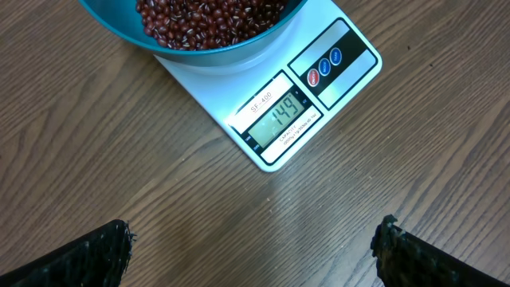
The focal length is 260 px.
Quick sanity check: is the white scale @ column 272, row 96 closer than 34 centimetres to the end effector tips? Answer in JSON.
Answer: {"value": true}
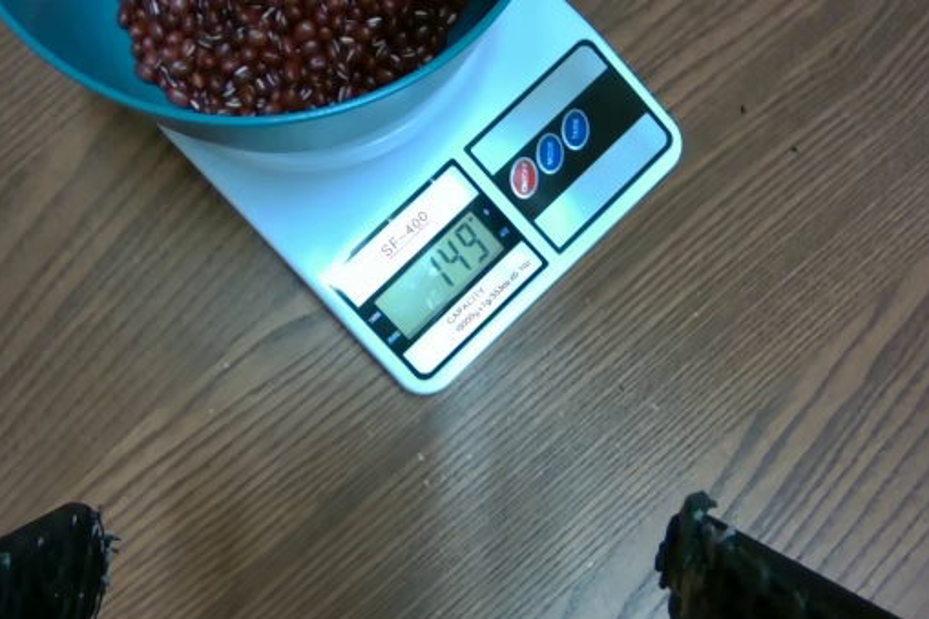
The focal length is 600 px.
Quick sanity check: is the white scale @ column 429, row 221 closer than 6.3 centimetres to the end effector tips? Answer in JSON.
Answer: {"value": false}
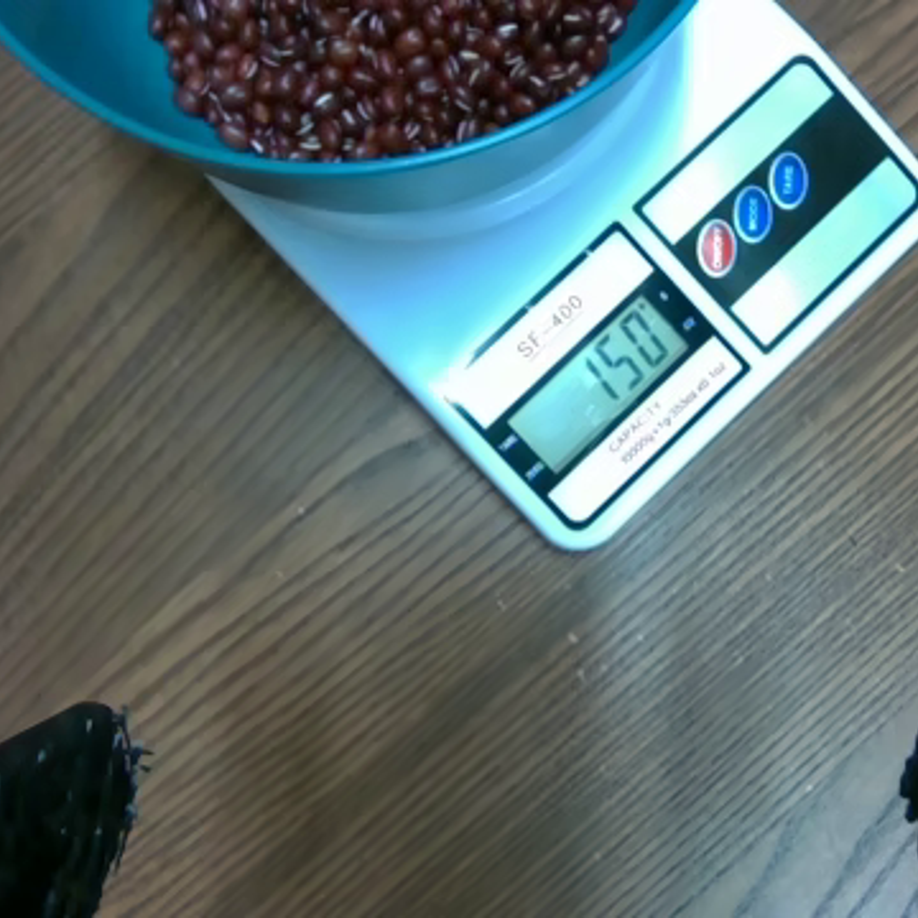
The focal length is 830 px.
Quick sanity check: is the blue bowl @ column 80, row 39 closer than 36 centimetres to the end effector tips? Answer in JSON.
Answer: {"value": true}
